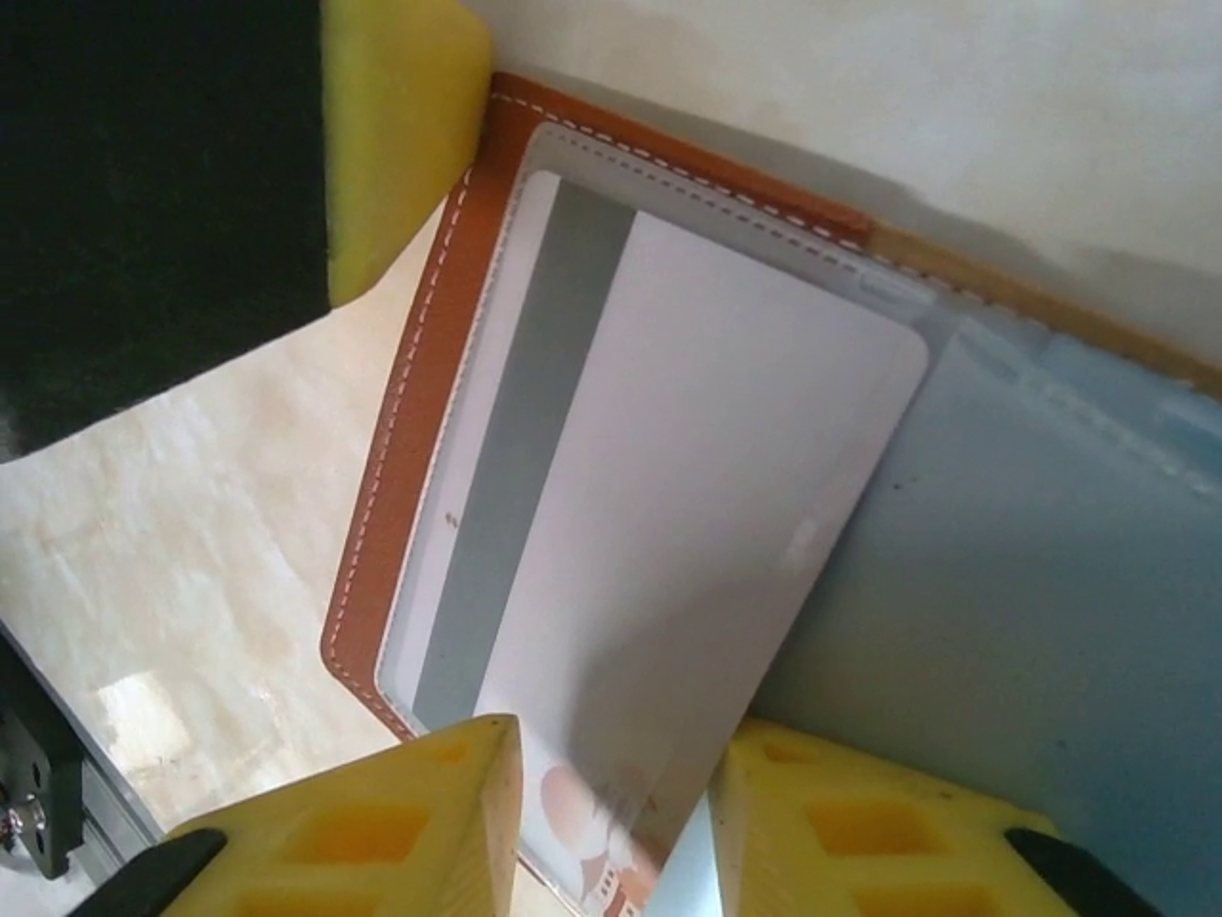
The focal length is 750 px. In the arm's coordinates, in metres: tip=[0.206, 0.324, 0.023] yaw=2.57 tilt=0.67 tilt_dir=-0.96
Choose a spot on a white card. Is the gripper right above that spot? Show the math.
White card: at (688, 480)
Spot straight below the gripper: (640, 731)
Error right in the image ≈ 0.006 m
Error up in the image ≈ 0.033 m
Image right, in the arm's axes = (cos(yaw), sin(yaw)) = (cos(2.57), sin(2.57)) = (-0.841, 0.541)
Image up, in the arm's axes = (-sin(yaw), cos(yaw)) = (-0.541, -0.841)
Move = error right * image right + error up * image up = 0.006 * (-0.841, 0.541) + 0.033 * (-0.541, -0.841) = (-0.023, -0.025) m
New position = tip + move = (0.206, 0.324) + (-0.023, -0.025) = (0.183, 0.299) m
Distance to move = sqrt((-0.023)^2 + (-0.025)^2) = 0.034 m
Lined up (within 0.02 m)? 0.034 >= 0.02, so no
